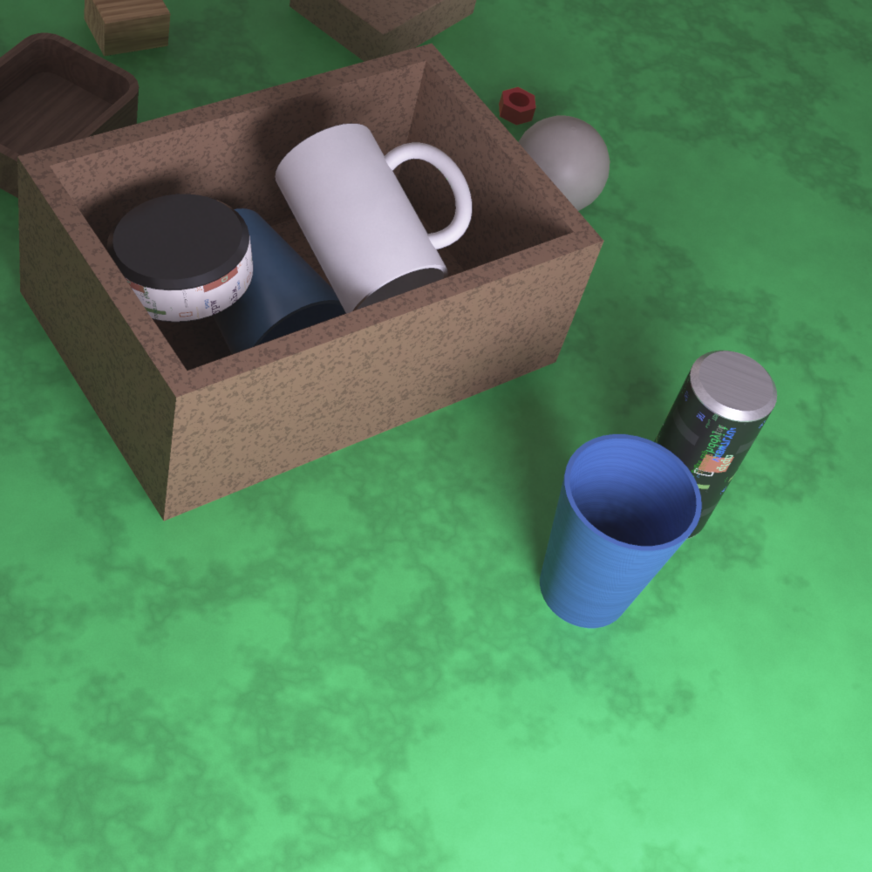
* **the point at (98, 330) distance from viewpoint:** 922 millimeters
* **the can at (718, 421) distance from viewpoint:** 909 millimeters
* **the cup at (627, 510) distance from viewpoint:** 952 millimeters
